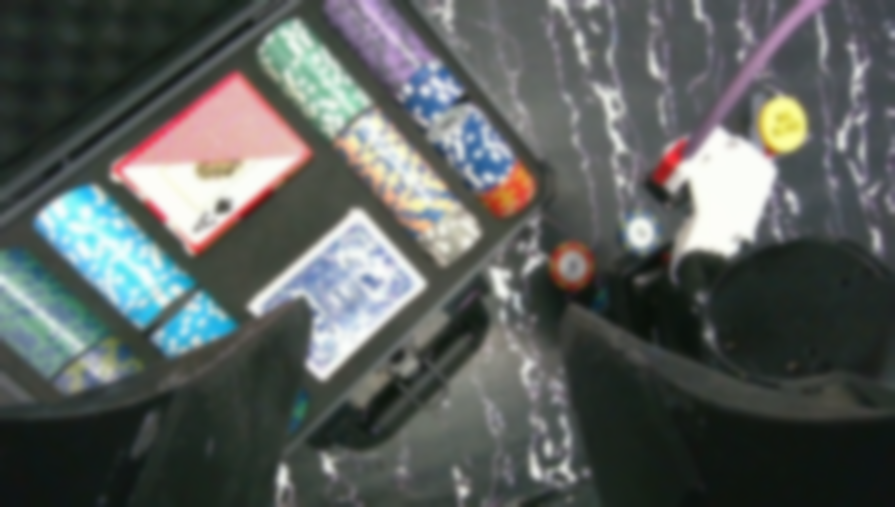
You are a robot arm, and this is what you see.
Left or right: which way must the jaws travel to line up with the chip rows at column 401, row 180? left
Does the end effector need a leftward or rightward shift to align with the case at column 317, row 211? left
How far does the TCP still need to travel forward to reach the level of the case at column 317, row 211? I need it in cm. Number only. 12.2
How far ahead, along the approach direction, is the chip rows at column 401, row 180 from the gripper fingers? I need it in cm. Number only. 13.3
